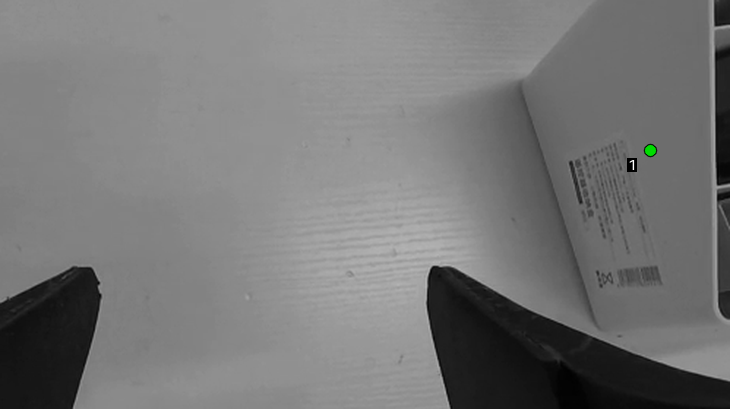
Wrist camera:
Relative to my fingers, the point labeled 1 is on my right.
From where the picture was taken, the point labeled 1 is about 22.3 centimeters away.
